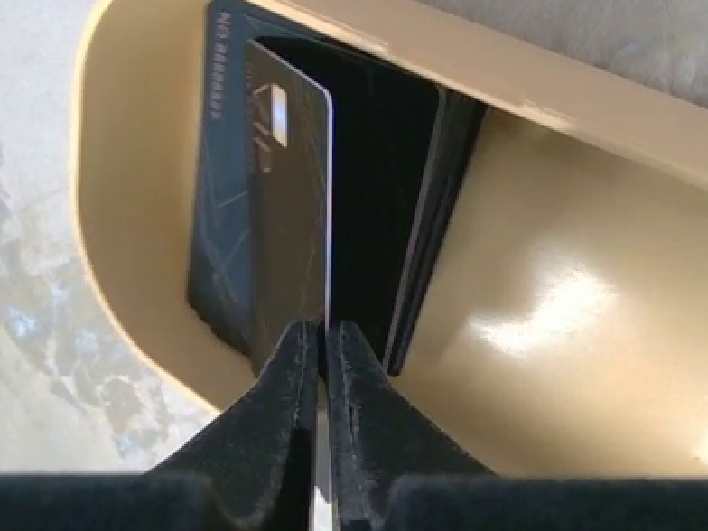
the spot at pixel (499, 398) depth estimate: 0.19 metres.
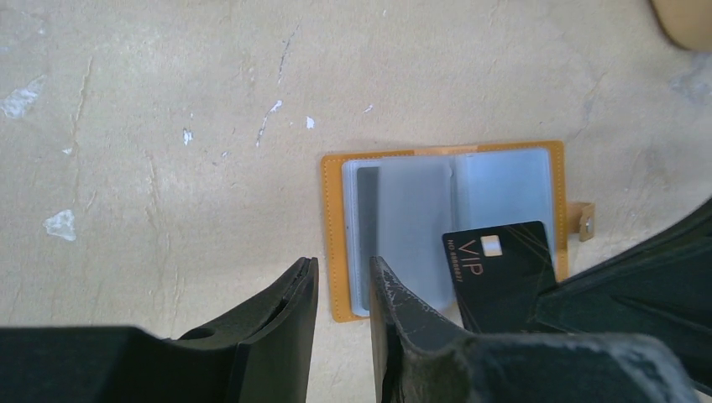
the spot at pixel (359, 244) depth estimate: 0.21 metres.
